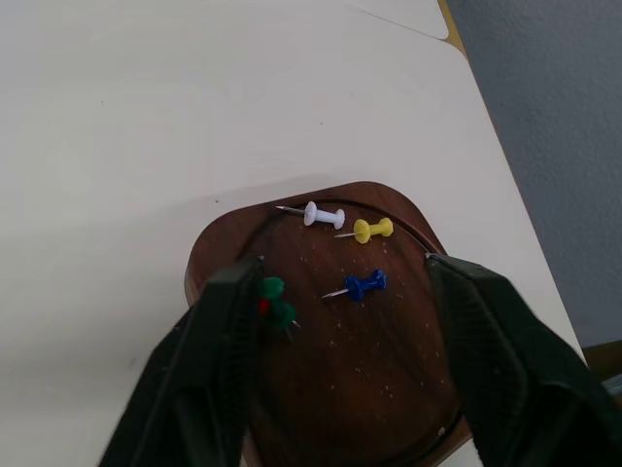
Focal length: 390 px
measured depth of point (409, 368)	12 cm.
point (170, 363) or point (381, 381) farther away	Point (381, 381).
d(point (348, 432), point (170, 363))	6 cm.
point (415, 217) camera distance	15 cm.
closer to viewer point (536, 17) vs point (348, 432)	Point (348, 432).
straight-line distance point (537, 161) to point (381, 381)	30 cm.
